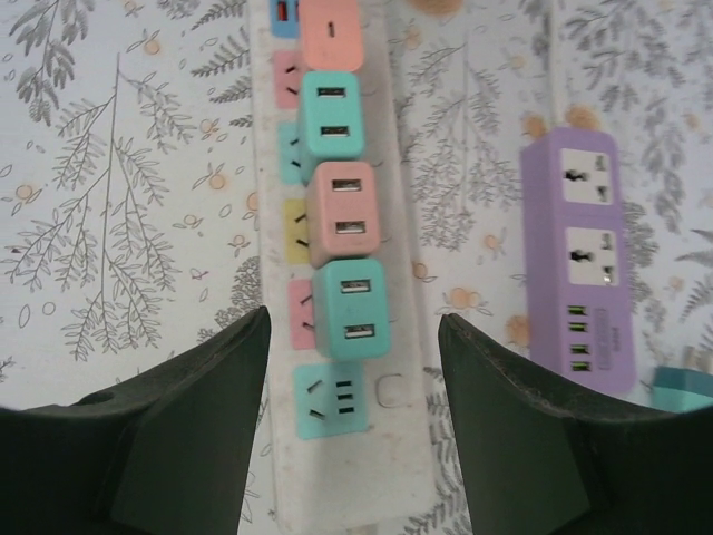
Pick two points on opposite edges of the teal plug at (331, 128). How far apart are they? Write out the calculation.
True size ≈ 4.1 cm
Edges: (331, 71), (331, 161)
Apparent size = 161 - 71 = 90 px
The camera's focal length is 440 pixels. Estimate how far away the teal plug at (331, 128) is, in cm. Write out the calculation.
Depth = focal length * true size / apparent size = 440 * 4.1 / 90 = 20.0 cm
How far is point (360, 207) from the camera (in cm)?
18.2
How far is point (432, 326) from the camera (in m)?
0.261
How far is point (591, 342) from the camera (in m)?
0.247
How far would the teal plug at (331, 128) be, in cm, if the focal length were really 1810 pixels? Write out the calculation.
Depth = focal length * true size / apparent size = 1810 * 4.1 / 90 = 82.5 cm
